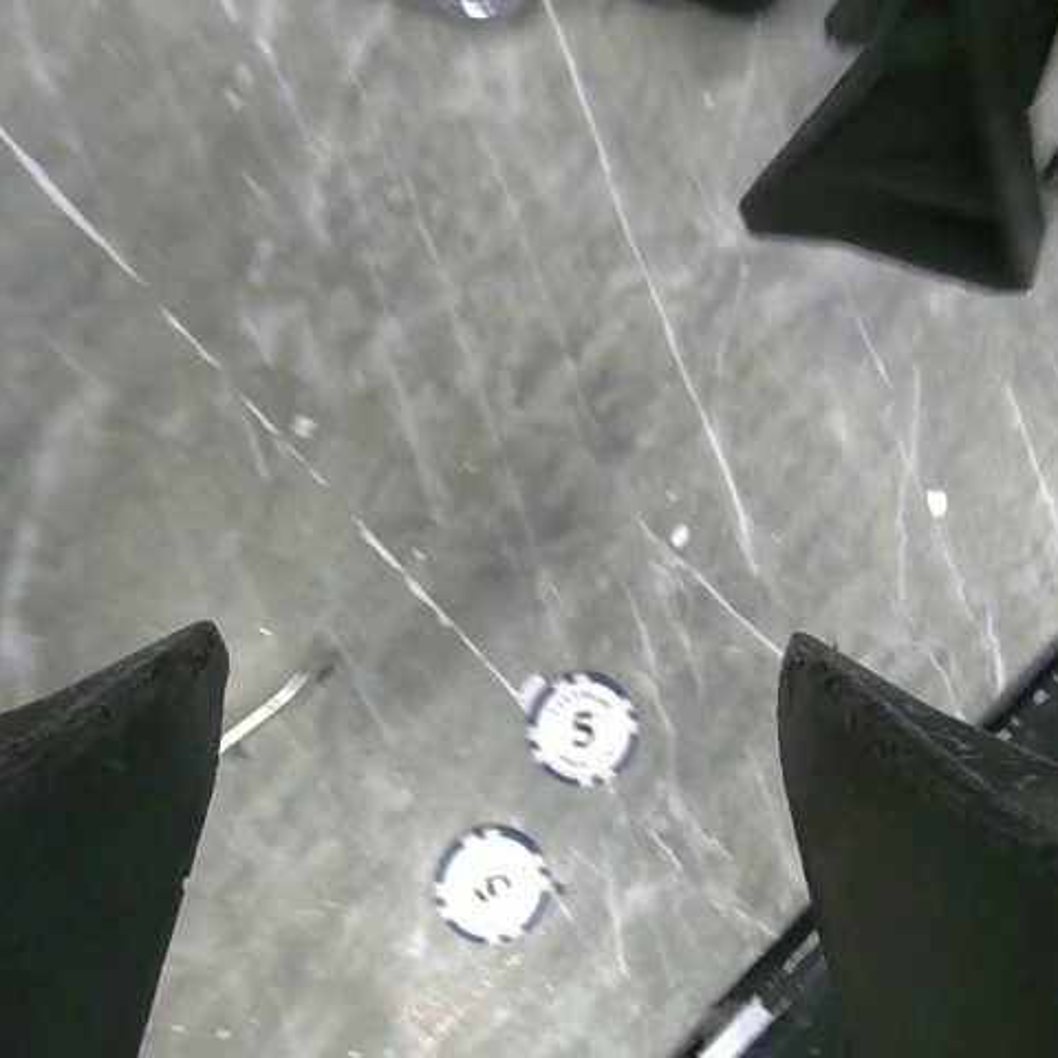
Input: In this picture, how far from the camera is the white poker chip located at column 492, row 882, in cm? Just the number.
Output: 33.4
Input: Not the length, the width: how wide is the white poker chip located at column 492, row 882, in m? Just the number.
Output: 0.041
